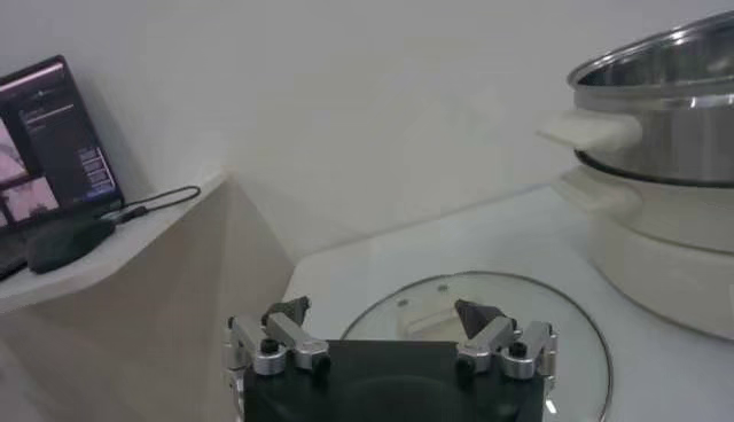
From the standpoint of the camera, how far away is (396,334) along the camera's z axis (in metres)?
0.435

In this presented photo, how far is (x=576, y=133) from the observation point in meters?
0.299

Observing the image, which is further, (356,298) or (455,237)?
(455,237)

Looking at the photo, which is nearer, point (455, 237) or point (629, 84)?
point (629, 84)

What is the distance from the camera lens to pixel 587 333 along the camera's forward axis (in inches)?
14.07

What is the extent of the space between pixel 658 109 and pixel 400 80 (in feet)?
1.330

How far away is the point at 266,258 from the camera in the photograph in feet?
2.406

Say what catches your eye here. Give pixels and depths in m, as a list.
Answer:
- pot (665, 149): 0.268 m
- lid (528, 303): 0.420 m

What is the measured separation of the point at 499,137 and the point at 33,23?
770 millimetres

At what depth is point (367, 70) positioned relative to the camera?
1.980 ft

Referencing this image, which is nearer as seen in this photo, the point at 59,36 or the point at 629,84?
the point at 629,84

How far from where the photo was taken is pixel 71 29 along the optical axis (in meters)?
0.592

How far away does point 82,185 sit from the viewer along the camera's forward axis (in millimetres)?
630

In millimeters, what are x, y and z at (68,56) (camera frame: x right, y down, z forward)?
(-489, -253, 607)

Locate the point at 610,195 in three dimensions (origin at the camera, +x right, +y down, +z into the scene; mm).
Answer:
(204, -15, 315)

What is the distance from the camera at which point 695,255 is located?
0.289 meters

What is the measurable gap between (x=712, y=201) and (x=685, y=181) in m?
0.020

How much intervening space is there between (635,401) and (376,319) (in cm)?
26.8
